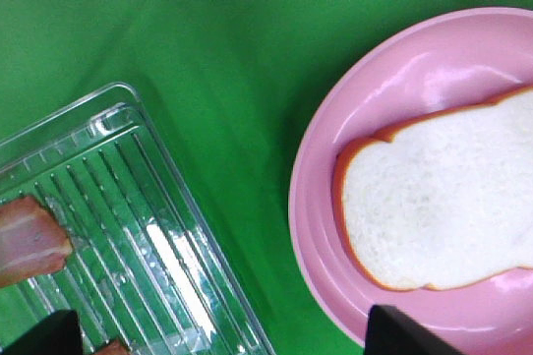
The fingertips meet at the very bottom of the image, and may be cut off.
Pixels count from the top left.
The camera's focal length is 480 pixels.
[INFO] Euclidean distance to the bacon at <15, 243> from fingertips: 0.22 meters.
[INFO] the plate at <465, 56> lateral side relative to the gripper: Right.
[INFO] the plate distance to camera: 0.28 meters.
